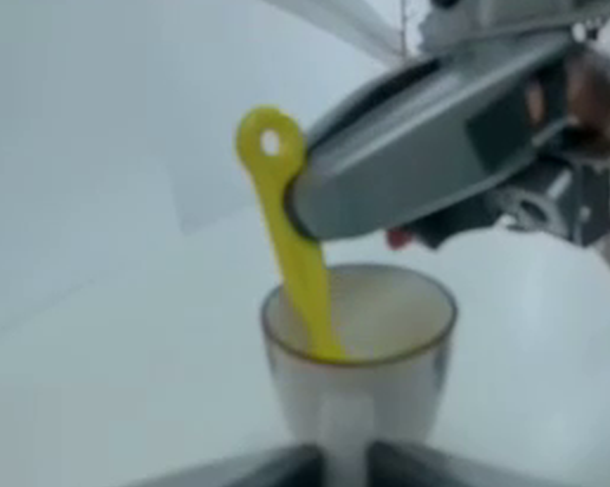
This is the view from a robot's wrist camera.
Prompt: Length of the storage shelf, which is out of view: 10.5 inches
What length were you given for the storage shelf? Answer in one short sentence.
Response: The storage shelf is 10.5 inches long.

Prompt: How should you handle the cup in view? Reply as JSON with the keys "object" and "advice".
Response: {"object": "cup", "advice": "Keep it upright and grip it gently, taking care not to knock it over."}

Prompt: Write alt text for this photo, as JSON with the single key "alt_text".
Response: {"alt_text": "A grey robot gripper beside a utensil with a looped handle, which is leaning into a cup against a pale background."}

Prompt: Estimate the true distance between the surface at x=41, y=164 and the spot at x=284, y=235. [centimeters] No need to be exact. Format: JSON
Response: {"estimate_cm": 39}

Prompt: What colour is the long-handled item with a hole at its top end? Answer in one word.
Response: Yellow

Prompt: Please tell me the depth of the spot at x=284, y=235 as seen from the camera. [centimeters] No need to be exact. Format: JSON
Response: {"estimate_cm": 11}

